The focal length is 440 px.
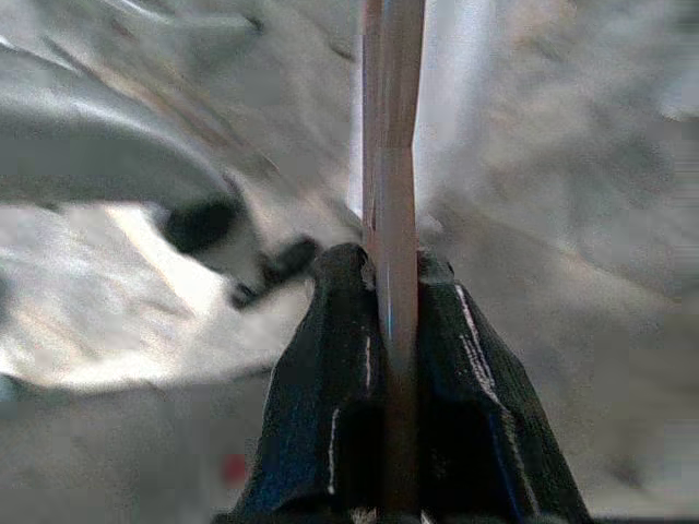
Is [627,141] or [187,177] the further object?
[627,141]

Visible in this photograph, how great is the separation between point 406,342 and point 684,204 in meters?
0.975

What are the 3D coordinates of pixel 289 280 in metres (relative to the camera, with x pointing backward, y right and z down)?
(-0.781, -0.105, 0.040)

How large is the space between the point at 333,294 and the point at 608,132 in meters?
0.963

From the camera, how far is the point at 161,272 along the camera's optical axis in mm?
829

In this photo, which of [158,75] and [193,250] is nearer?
[193,250]

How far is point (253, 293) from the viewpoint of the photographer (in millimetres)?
760

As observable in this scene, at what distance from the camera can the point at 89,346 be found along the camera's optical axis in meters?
0.801

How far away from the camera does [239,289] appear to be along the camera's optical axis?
76.7 cm

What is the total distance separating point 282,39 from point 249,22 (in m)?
0.077

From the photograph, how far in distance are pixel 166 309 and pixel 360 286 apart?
809 mm

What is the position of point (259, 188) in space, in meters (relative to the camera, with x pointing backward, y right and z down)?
(-0.865, -0.176, -0.136)

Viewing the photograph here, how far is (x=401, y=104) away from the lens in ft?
0.241

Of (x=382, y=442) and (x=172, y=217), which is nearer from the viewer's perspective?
(x=382, y=442)

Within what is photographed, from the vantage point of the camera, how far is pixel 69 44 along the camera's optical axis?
1032mm

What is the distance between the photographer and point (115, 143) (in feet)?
1.010

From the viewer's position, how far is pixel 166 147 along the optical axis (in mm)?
351

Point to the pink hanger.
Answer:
[391,164]
